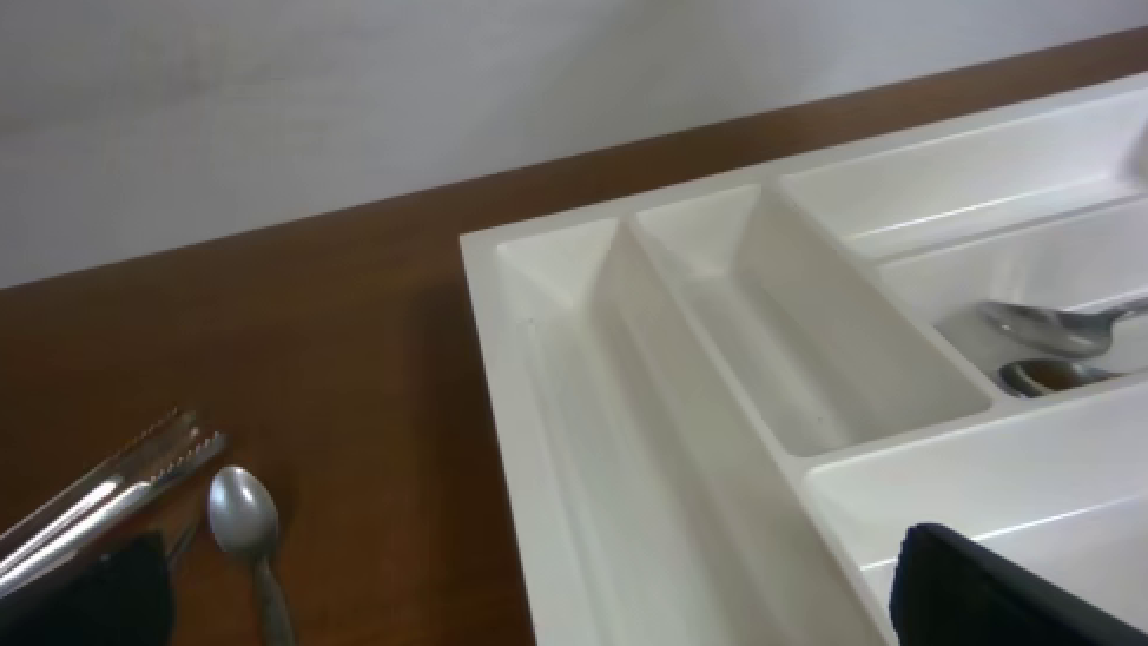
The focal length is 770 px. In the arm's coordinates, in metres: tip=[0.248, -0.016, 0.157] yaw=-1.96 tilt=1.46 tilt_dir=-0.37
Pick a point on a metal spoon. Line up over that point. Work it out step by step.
Metal spoon: at (1066, 333)
Spot straight below the gripper: below the picture
Offset right in the picture ≈ 0.216 m
Offset up in the picture ≈ 0.224 m
Picture right, in the arm's axes = (cos(yaw), sin(yaw)) = (cos(-1.96), sin(-1.96)) = (-0.379, -0.925)
Picture up, in the arm's axes = (-sin(yaw), cos(yaw)) = (0.925, -0.379)
Move = offset right × picture right + offset up × picture up = 0.216 × (-0.379, -0.925) + 0.224 × (0.925, -0.379) = (0.125, -0.285) m
New position = tip + move = (0.248, -0.016) + (0.125, -0.285) = (0.373, -0.301) m
Length of the move = √(0.125² + (-0.285)²) = 0.311 m
Already lined up (within 0.02 m)? 0.311 ≥ 0.02, so no
